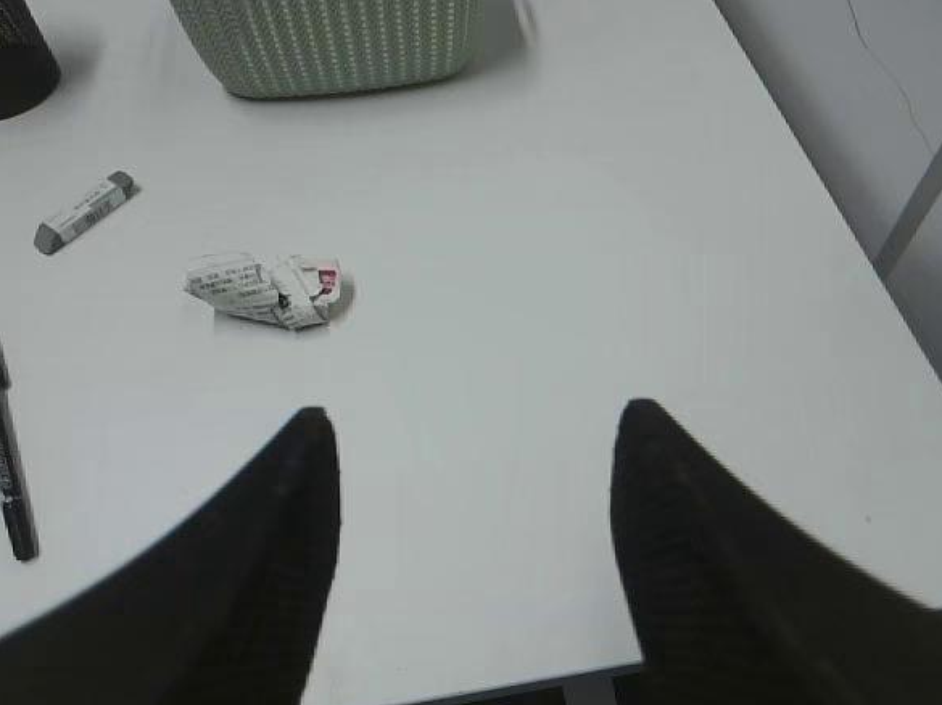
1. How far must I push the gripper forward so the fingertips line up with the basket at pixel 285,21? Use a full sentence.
Moving straight along its axis, the tool tip reaches the level of the basket at pixel 285,21 after 0.415 metres.
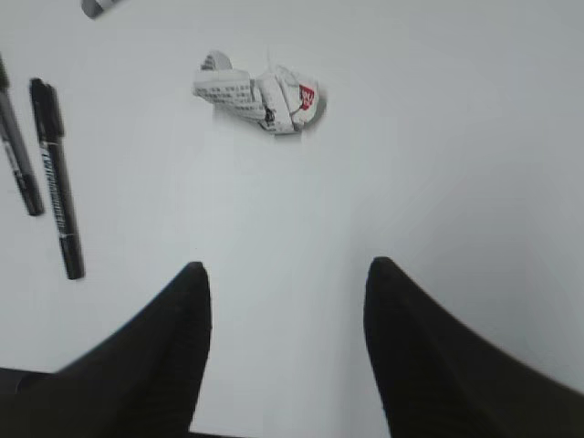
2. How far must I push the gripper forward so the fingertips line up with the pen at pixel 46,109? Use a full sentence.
Moving straight along its axis, the tool tip reaches the level of the pen at pixel 46,109 after 0.197 metres.
